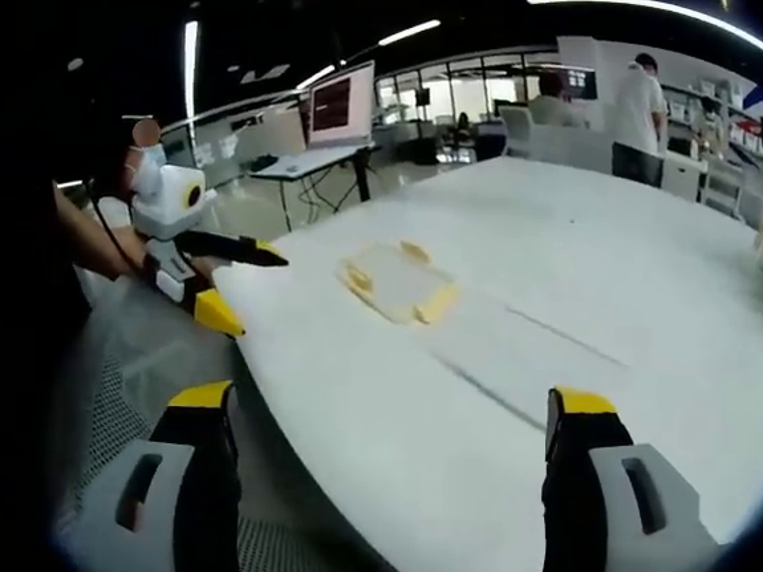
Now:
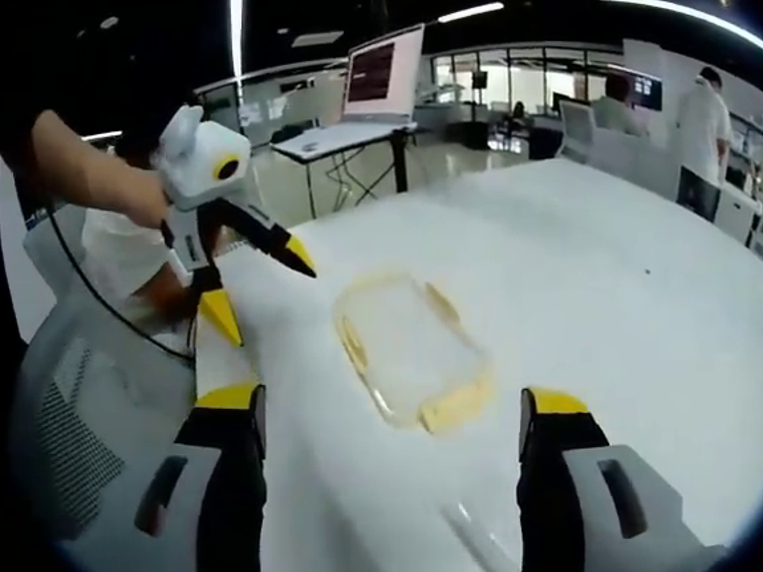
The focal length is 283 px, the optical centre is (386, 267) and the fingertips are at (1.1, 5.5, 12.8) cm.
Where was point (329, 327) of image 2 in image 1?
[333, 286]
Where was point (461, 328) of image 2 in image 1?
[433, 267]
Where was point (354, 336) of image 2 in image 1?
[360, 274]
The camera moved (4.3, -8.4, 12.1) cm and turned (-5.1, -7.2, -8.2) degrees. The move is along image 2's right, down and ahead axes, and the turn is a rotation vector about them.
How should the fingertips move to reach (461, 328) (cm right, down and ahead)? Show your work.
Match in image 1: (433, 267)
Lens distortion: small
Without the rotation = (433, 267) rotated by (5.1, 7.2, 8.2) degrees = (472, 251)
Parallax in y = 251 − 328 = -77 px
Pixels from centre = 251 − 267 = -16 px
Depth = (focal length × move down − pixels from centre × move ahead) ÷ parallax = (283 × (-8.4) − (-16) × 12.1) ÷ (-77) = (-2377.2 − (-193.6)) ÷ (-77) = -2183.6 ÷ (-77) = 28.4 cm
Right of the camera ≈ 7.8 cm
Down from the camera ≈ 6.4 cm
From the fingertips = (right, down, depth) − fingertips = (7.8, 6.4, 28.4) − (1.1, 5.5, 12.8) = (6.7, 0.9, 15.6) cm
Between the fingers? no
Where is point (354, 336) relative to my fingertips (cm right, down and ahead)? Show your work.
Match in image 1: (360, 274)
Lens distortion: small
Without the rotation = (360, 274) rotated by (5.1, 7.2, 8.2) degrees = (397, 248)
Parallax in y = 248 − 336 = -88 px
Pixels from centre = 248 − 267 = -19 px
Depth = (focal length × move down − pixels from centre × move ahead) ÷ parallax = (283 × (-8.4) − (-19) × 12.1) ÷ (-88) = (-2377.2 − (-229.9)) ÷ (-88) = -2147.3 ÷ (-88) = 24.4 cm
Right of the camera ≈ -2.8 cm
Down from the camera ≈ 6.1 cm
From the fingertips = (right, down, depth) − fingertips = (-2.8, 6.1, 24.4) − (1.1, 5.5, 12.8) = (-3.9, 0.6, 11.6) cm
Between the fingers? no
